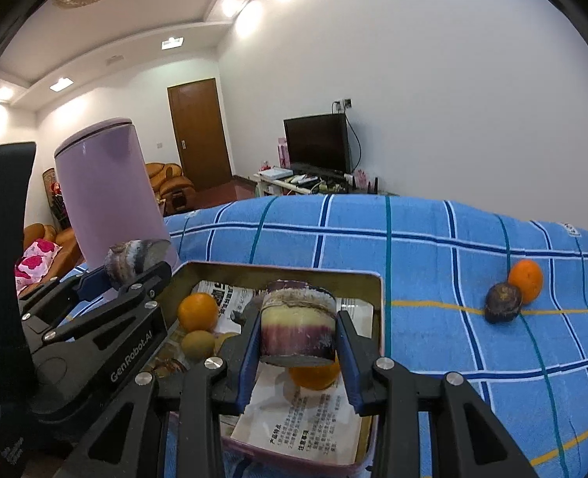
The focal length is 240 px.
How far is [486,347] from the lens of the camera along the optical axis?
13.9 cm

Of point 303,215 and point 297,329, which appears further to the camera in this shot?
point 303,215

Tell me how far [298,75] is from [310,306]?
7.602 feet

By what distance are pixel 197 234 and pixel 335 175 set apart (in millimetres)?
1467

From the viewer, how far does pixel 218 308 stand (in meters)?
0.214

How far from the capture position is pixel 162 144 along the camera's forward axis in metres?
3.445

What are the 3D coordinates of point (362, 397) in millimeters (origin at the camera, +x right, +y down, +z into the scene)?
(21, 48, 60)

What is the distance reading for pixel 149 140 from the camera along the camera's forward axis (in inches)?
129.51

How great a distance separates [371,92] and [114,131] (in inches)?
61.94

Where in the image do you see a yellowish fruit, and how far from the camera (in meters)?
(197, 344), 0.168 meters

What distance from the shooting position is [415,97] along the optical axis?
106.3 centimetres

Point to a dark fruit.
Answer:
(503, 301)

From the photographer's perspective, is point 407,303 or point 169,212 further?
point 169,212

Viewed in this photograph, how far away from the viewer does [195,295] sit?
0.205m

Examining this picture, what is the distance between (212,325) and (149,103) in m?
4.427

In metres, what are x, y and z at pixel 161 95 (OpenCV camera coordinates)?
(-2.266, -2.501, 3.110)

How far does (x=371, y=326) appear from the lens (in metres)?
0.191

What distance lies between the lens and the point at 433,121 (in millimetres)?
1036

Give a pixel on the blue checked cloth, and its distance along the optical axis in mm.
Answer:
(431, 260), 228 mm

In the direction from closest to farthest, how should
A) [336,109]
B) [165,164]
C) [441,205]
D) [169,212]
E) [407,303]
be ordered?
[407,303] < [441,205] < [336,109] < [169,212] < [165,164]
